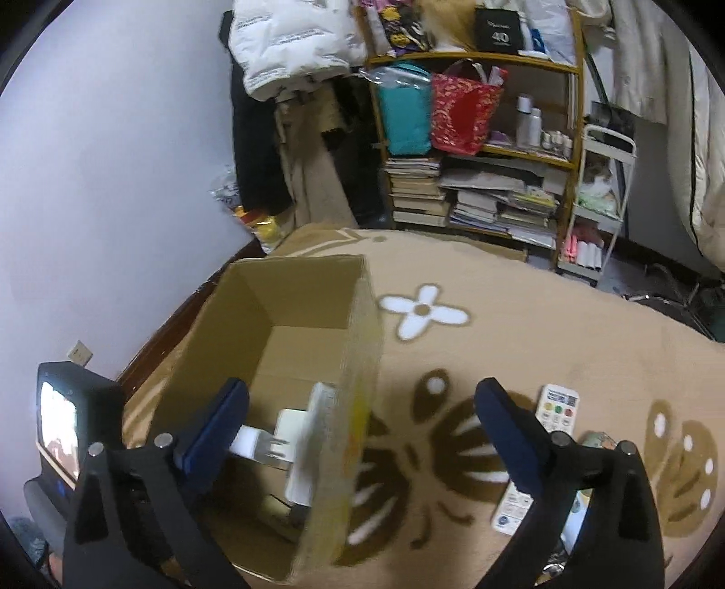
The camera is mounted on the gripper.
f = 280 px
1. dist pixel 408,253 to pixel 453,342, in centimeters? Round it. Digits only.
17
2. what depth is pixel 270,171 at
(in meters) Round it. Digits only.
0.87
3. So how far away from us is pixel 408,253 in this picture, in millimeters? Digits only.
412
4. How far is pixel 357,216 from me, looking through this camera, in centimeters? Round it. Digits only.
111
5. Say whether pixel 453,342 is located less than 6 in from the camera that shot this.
No.
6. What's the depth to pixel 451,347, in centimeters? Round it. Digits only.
28
